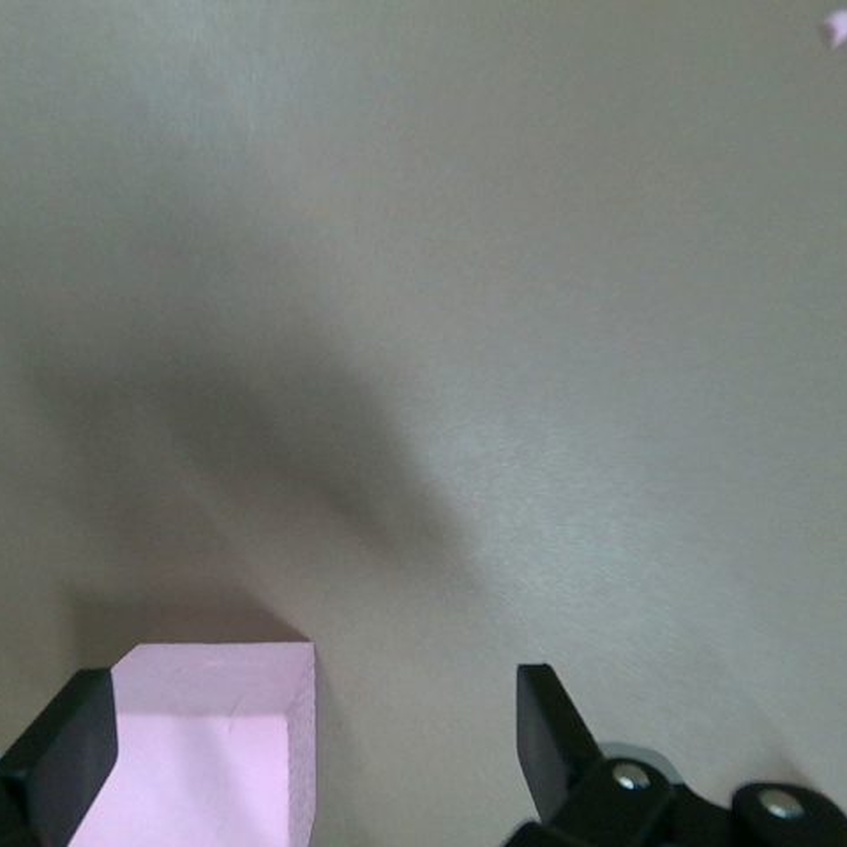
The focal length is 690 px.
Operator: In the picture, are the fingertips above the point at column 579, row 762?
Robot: Yes
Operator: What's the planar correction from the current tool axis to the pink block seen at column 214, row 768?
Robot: Left by 0.027 meters / down by 0.030 meters
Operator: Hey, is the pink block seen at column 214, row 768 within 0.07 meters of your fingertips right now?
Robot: Yes
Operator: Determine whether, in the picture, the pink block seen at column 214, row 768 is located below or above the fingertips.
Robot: Below
